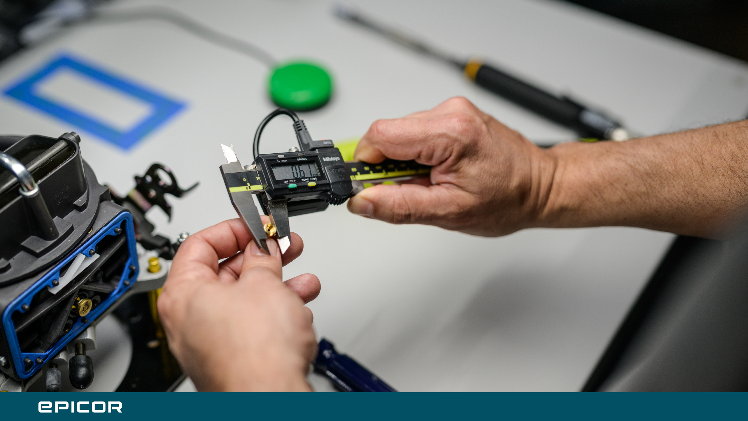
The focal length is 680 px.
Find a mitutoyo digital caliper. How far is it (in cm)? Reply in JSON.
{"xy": [298, 180], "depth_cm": 46.3}
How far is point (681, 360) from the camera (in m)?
0.406
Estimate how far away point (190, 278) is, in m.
0.412
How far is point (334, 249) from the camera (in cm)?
60.6
